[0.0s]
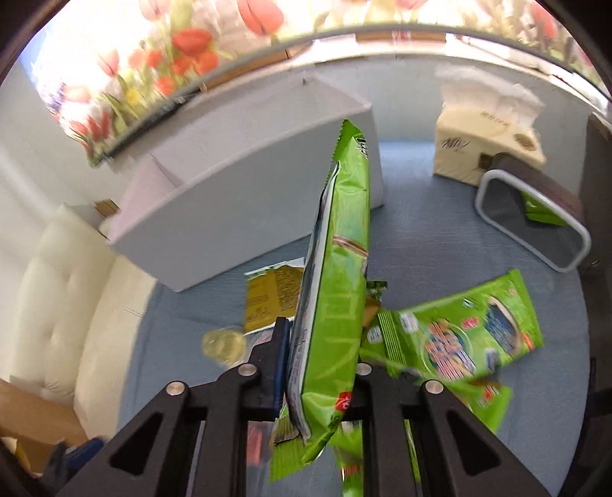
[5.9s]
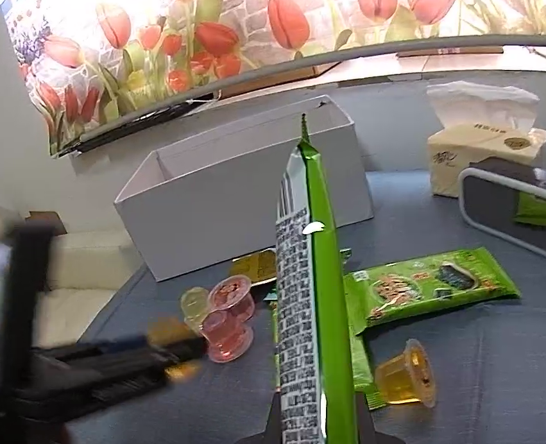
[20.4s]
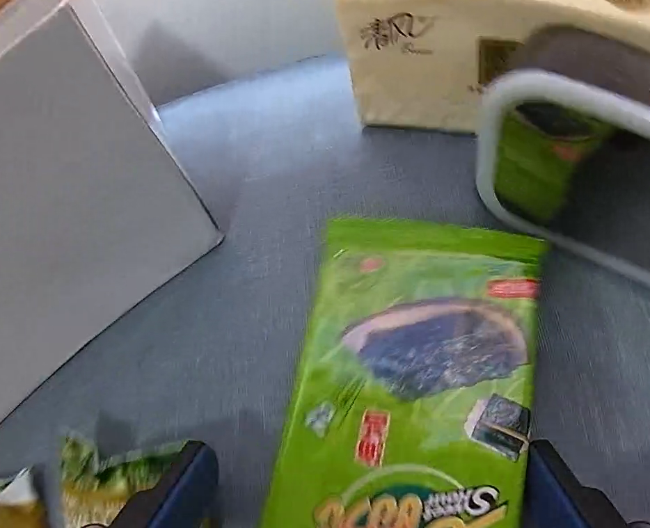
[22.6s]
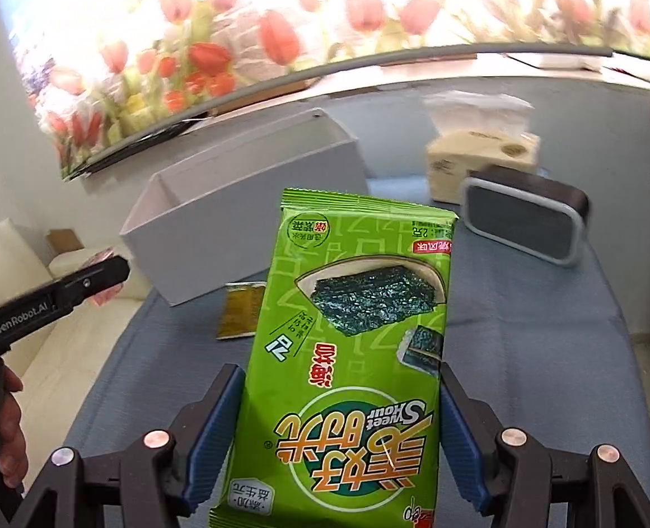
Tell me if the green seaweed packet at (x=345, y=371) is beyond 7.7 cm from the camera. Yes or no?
yes

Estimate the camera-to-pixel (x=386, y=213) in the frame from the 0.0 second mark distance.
23.7 cm

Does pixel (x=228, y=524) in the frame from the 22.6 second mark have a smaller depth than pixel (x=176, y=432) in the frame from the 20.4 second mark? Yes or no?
yes

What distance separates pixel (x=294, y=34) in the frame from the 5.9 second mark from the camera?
57.7 cm

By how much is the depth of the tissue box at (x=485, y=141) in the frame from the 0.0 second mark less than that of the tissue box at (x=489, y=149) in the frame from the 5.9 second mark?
21.4 cm

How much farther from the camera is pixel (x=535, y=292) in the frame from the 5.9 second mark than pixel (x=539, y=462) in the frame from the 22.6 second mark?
22.0 cm

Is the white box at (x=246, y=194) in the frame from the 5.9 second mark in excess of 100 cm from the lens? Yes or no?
no

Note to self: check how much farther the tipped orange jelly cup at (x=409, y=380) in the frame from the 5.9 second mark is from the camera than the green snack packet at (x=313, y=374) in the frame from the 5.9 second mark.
15.6 cm

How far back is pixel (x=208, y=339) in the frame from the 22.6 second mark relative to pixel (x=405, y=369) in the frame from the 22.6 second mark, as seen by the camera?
24.9 cm

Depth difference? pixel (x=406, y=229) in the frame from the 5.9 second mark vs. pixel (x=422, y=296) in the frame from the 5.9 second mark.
12.7 cm

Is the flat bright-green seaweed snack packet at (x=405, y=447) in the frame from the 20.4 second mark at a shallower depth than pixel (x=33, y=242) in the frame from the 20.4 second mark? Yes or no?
yes

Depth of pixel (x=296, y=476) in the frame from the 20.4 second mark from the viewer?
11.0 cm

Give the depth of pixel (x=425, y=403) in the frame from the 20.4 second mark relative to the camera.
10.9 cm

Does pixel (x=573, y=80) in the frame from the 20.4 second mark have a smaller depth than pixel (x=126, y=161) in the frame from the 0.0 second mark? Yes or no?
yes

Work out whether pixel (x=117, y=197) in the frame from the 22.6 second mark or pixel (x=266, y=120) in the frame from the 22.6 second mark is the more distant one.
pixel (x=117, y=197) in the frame from the 22.6 second mark

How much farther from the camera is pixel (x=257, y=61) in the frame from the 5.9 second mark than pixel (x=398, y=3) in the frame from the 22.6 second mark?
23.7 cm

